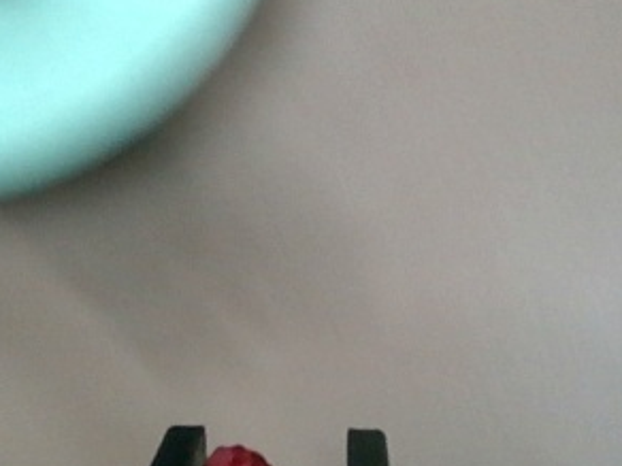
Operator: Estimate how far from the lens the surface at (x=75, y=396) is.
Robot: approximately 23.8 cm
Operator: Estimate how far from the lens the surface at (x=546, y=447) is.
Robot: approximately 22.9 cm
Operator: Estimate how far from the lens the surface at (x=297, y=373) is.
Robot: approximately 23.2 cm
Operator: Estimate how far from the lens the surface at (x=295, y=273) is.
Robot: approximately 22.9 cm
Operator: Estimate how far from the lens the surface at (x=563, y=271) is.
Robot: approximately 22.3 cm
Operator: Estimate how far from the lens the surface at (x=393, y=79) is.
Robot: approximately 22.1 cm
